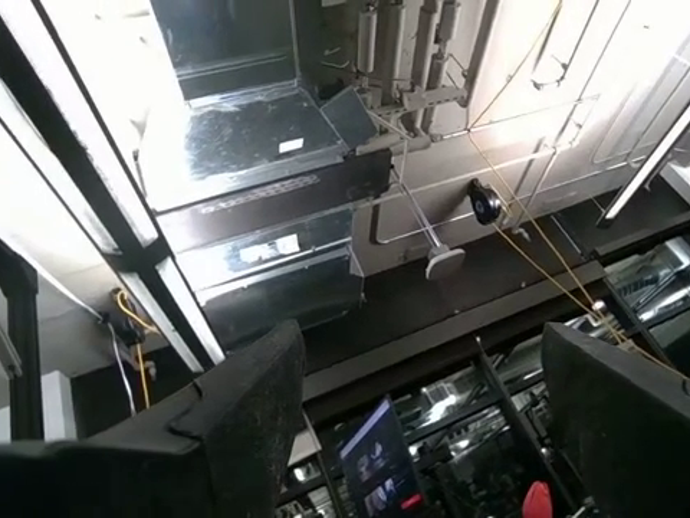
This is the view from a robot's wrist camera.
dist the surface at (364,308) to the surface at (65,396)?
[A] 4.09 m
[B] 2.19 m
B
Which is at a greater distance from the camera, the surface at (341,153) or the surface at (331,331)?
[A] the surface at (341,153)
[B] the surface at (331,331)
B
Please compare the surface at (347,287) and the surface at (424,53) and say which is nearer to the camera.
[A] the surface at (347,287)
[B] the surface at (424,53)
B
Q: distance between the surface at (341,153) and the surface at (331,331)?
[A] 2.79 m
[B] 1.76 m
B
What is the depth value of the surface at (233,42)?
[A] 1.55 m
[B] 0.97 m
A
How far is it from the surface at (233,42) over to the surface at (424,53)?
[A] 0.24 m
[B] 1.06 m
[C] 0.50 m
B
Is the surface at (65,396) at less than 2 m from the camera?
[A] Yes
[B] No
B
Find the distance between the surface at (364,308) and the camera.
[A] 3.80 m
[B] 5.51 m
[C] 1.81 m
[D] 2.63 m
A
